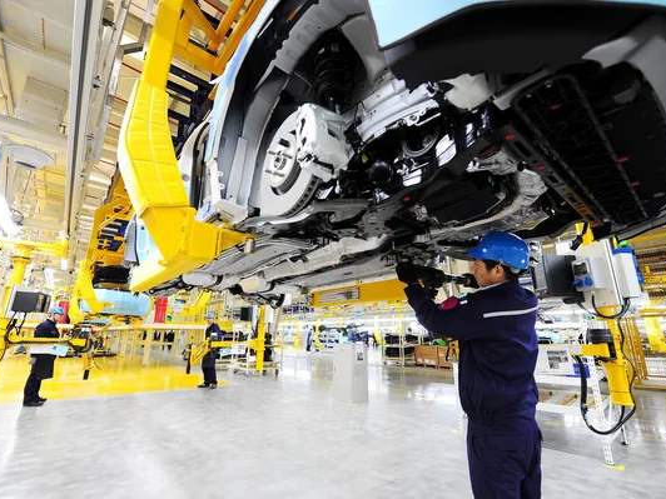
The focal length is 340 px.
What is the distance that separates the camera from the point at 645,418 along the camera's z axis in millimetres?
4974

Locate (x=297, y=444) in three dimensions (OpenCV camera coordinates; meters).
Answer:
(-0.38, 2.09, 3.66)

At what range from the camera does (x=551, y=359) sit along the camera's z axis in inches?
151

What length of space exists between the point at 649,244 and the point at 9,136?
16.9 m

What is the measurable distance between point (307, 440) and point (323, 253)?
229 cm

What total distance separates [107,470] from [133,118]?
2906 mm

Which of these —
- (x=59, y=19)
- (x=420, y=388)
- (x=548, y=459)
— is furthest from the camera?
(x=420, y=388)

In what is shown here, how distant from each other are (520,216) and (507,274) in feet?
1.26

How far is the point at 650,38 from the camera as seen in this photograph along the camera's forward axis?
2.35ft

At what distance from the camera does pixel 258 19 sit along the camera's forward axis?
167cm

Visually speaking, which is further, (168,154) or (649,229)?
(168,154)

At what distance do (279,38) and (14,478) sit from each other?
12.7 ft

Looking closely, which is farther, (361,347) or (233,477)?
(361,347)

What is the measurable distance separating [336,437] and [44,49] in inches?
238

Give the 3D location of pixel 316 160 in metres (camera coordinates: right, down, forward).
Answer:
(-0.07, -0.39, 1.49)

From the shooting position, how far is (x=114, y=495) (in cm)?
250

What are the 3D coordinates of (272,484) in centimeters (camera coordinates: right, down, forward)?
(-47, 183, 266)

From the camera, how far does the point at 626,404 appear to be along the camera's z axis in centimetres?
377

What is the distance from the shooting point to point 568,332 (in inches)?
538

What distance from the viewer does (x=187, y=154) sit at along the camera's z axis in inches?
118

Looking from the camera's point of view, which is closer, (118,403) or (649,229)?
(649,229)

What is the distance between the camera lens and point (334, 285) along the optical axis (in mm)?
4325

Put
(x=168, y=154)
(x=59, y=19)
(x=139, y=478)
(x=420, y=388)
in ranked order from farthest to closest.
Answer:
(x=420, y=388) > (x=59, y=19) > (x=139, y=478) > (x=168, y=154)
